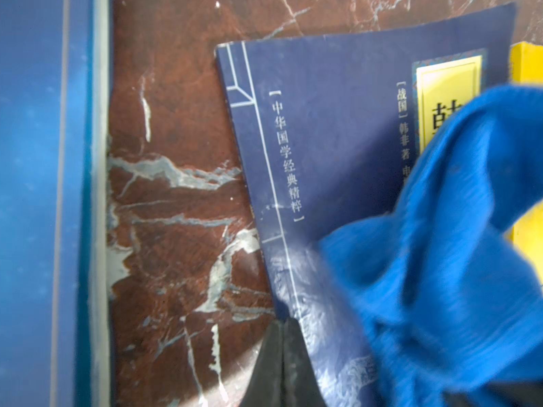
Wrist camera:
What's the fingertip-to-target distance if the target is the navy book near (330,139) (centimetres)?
approx. 7.9 cm
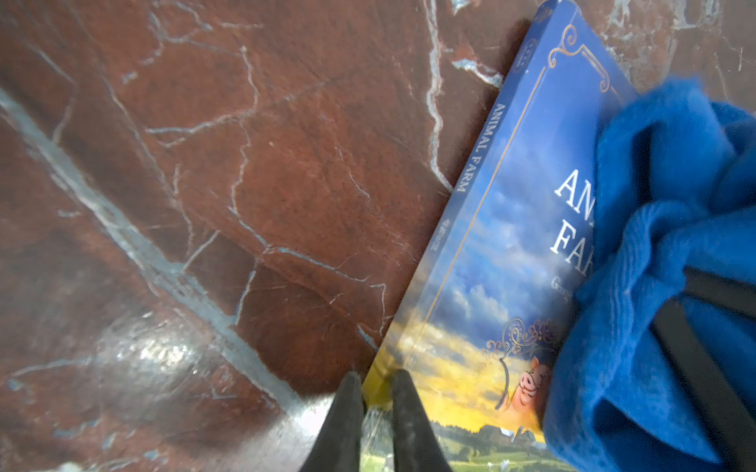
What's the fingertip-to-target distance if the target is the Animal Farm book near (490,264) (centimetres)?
approx. 6.0 cm
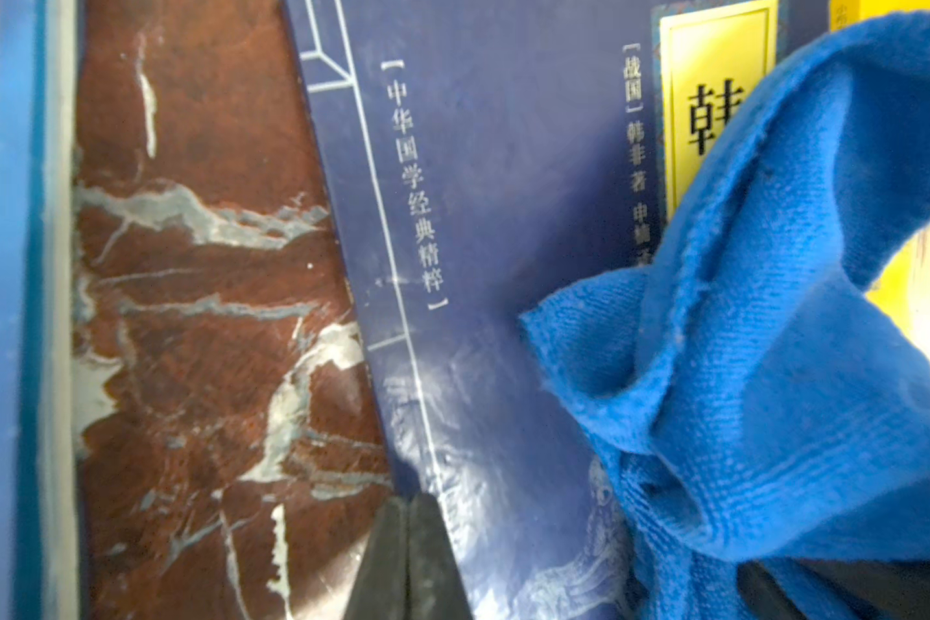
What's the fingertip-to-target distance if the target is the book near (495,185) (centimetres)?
approx. 7.2 cm
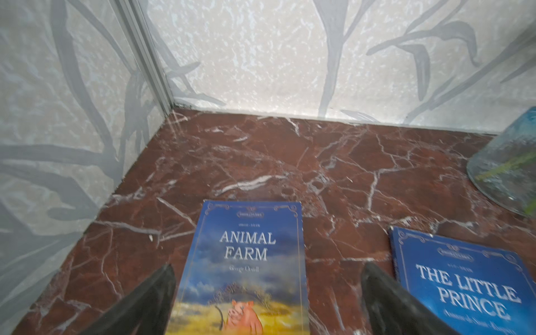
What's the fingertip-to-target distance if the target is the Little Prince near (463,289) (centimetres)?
approx. 27.7 cm
